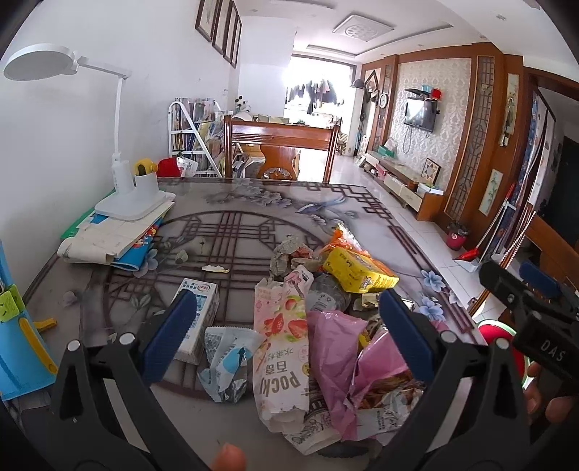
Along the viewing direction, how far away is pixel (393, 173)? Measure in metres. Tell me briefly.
Approximately 2.98 metres.
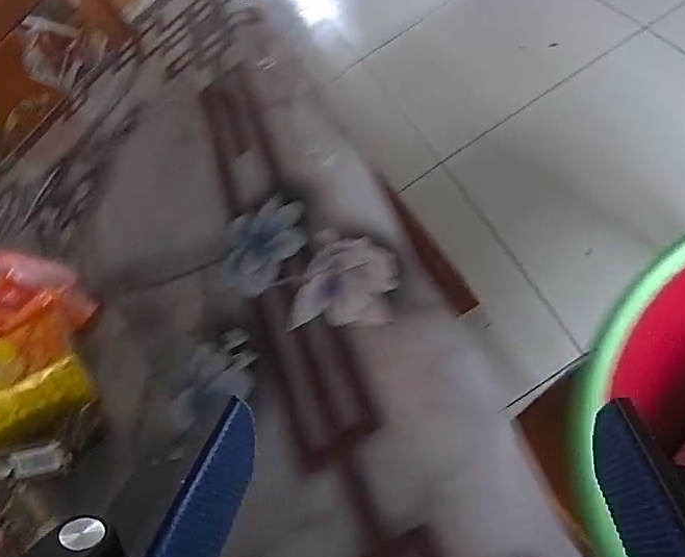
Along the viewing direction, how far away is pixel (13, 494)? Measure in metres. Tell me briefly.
Approximately 0.30 metres.
